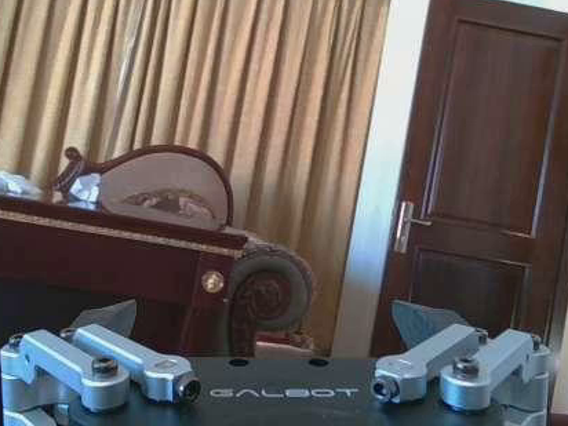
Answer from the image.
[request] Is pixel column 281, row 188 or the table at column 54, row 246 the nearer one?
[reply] The table at column 54, row 246.
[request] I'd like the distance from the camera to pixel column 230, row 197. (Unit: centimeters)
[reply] 271.1 centimeters.
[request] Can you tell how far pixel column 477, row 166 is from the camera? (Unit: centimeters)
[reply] 257.1 centimeters.
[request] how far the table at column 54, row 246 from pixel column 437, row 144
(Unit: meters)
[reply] 1.985 meters.
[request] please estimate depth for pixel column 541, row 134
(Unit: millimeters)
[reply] 2597 millimeters.
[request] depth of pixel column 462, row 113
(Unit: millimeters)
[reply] 2561 millimeters.
